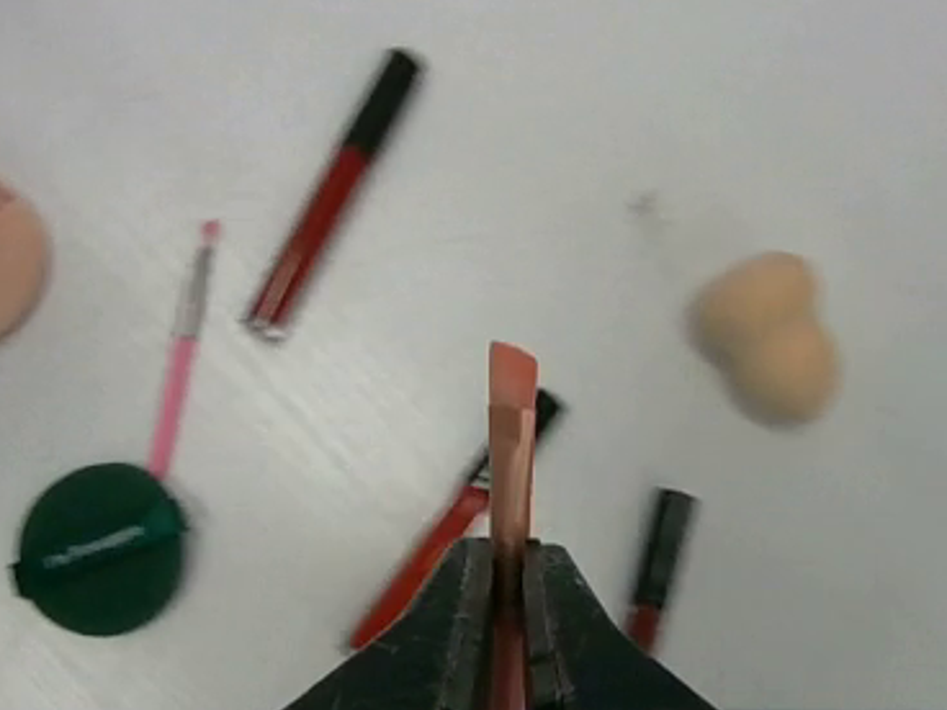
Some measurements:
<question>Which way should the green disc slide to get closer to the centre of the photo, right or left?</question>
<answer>Right.</answer>
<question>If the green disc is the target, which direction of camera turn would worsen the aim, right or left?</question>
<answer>Right.</answer>
